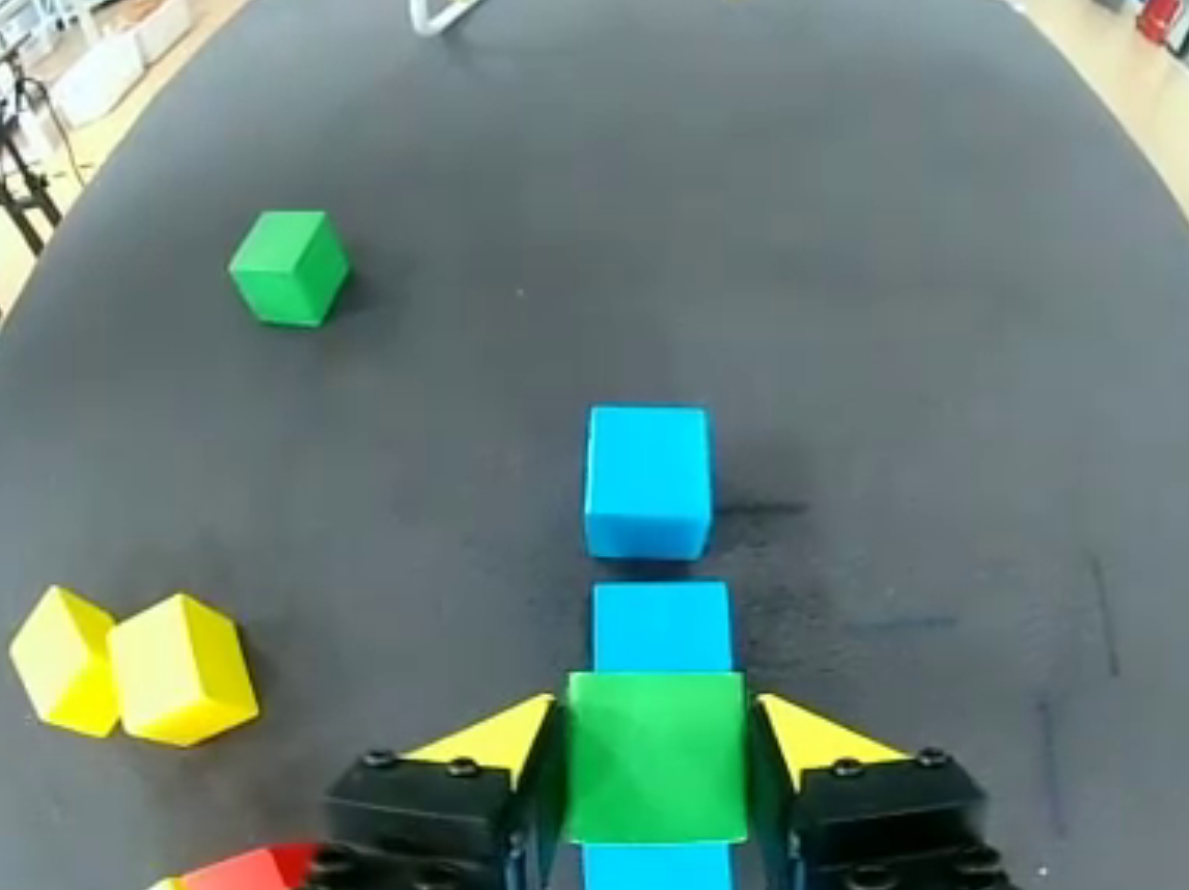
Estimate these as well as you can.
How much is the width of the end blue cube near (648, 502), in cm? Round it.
Maybe 3 centimetres.

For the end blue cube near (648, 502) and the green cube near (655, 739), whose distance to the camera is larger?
My answer is the end blue cube.

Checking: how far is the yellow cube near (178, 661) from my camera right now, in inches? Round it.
Estimated at 5 inches.

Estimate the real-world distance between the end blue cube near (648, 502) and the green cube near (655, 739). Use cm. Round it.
Roughly 6 centimetres.

